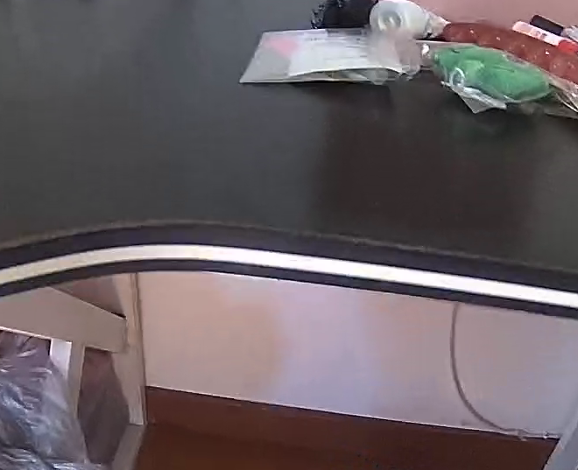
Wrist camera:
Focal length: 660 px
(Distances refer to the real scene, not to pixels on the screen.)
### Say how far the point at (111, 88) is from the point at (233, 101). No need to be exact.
The actual distance between the point at (111, 88) and the point at (233, 101) is close to 2 inches.

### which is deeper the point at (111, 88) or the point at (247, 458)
Of the point at (111, 88) and the point at (247, 458), the one sitting further away is the point at (247, 458).

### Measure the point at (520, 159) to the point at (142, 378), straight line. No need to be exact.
The point at (142, 378) lies at a distance from the point at (520, 159) of about 33 inches.

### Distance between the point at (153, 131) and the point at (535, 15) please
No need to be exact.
Going straight from the point at (153, 131) to the point at (535, 15) covers 12 inches.

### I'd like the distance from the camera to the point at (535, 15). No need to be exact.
The distance from the camera to the point at (535, 15) comes out to 16 inches.

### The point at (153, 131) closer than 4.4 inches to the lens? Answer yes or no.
No

